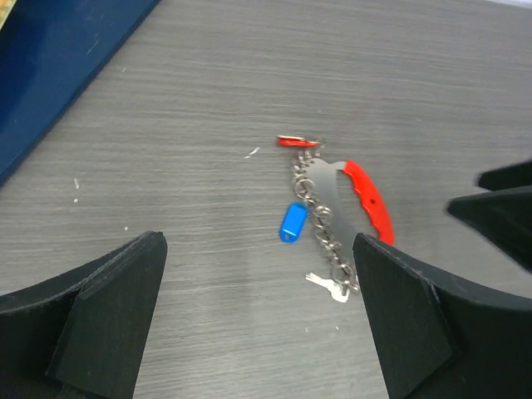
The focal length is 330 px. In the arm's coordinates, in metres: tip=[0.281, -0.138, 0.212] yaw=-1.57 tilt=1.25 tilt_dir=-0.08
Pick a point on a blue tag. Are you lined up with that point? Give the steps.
Blue tag: at (292, 221)
Where the gripper would land if lowered vertically: (212, 286)
Offset right in the picture ≈ 0.082 m
Offset up in the picture ≈ 0.072 m
Picture right, in the arm's axes = (cos(yaw), sin(yaw)) = (cos(-1.57), sin(-1.57)) = (0.001, -1.000)
Picture up, in the arm's axes = (-sin(yaw), cos(yaw)) = (1.000, 0.001)
Move = offset right × picture right + offset up × picture up = 0.082 × (0.001, -1.000) + 0.072 × (1.000, 0.001) = (0.072, -0.082) m
Target = tip + move = (0.281, -0.138) + (0.072, -0.082) = (0.353, -0.220) m
Length of the move = √(0.072² + (-0.082)²) = 0.109 m
Lined up (within 0.02 m)? 0.109 ≥ 0.02, so no
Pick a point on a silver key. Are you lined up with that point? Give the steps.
Silver key: at (328, 285)
Where the gripper would land if lowered vertically: (212, 286)
Offset right in the picture ≈ 0.125 m
Offset up in the picture ≈ 0.004 m
Picture right, in the arm's axes = (cos(yaw), sin(yaw)) = (cos(-1.57), sin(-1.57)) = (0.001, -1.000)
Picture up, in the arm's axes = (-sin(yaw), cos(yaw)) = (1.000, 0.001)
Move = offset right × picture right + offset up × picture up = 0.125 × (0.001, -1.000) + 0.004 × (1.000, 0.001) = (0.004, -0.125) m
Target = tip + move = (0.281, -0.138) + (0.004, -0.125) = (0.285, -0.263) m
Length of the move = √(0.004² + (-0.125)²) = 0.125 m
Lined up (within 0.02 m)? 0.125 ≥ 0.02, so no
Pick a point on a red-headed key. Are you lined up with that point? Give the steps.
Red-headed key: at (295, 141)
Where the gripper would land if lowered vertically: (212, 286)
Offset right in the picture ≈ 0.087 m
Offset up in the picture ≈ 0.170 m
Picture right, in the arm's axes = (cos(yaw), sin(yaw)) = (cos(-1.57), sin(-1.57)) = (0.001, -1.000)
Picture up, in the arm's axes = (-sin(yaw), cos(yaw)) = (1.000, 0.001)
Move = offset right × picture right + offset up × picture up = 0.087 × (0.001, -1.000) + 0.170 × (1.000, 0.001) = (0.170, -0.087) m
Target = tip + move = (0.281, -0.138) + (0.170, -0.087) = (0.451, -0.225) m
Length of the move = √(0.170² + (-0.087)²) = 0.191 m
Lined up (within 0.02 m)? 0.191 ≥ 0.02, so no
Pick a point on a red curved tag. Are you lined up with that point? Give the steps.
Red curved tag: at (370, 204)
Where the gripper would land if lowered vertically: (212, 286)
Offset right in the picture ≈ 0.182 m
Offset up in the picture ≈ 0.101 m
Picture right, in the arm's axes = (cos(yaw), sin(yaw)) = (cos(-1.57), sin(-1.57)) = (0.001, -1.000)
Picture up, in the arm's axes = (-sin(yaw), cos(yaw)) = (1.000, 0.001)
Move = offset right × picture right + offset up × picture up = 0.182 × (0.001, -1.000) + 0.101 × (1.000, 0.001) = (0.101, -0.182) m
Target = tip + move = (0.281, -0.138) + (0.101, -0.182) = (0.382, -0.320) m
Length of the move = √(0.101² + (-0.182)²) = 0.208 m
Lined up (within 0.02 m)? 0.208 ≥ 0.02, so no
